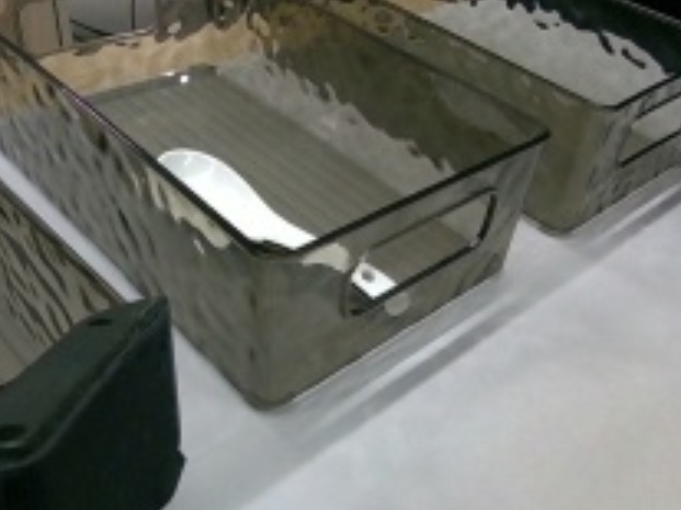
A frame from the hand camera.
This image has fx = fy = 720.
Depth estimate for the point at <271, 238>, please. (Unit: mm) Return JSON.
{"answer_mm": 330}
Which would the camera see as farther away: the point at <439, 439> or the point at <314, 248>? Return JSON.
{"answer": "point at <439, 439>"}
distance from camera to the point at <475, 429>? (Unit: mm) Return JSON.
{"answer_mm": 270}
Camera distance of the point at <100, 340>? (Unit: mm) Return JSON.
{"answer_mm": 86}
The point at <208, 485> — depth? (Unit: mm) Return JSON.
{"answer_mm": 241}
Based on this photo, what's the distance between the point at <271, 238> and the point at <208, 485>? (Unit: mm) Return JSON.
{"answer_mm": 124}
